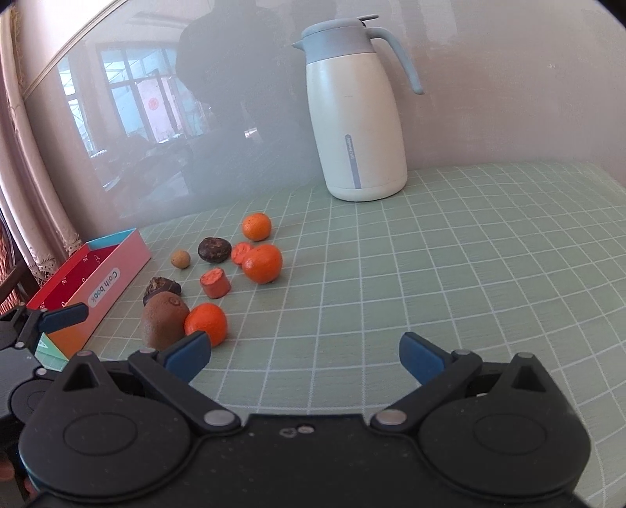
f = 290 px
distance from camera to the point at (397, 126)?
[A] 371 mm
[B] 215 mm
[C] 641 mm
A
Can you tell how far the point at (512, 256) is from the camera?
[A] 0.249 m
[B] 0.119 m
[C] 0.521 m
A
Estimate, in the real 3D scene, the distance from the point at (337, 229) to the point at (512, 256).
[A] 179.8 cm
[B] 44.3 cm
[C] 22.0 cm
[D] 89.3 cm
C
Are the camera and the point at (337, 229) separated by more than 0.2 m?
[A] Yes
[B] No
A
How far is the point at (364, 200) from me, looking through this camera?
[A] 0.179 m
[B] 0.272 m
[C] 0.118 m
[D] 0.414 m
D
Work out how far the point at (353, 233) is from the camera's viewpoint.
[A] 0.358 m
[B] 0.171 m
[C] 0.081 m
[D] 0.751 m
A
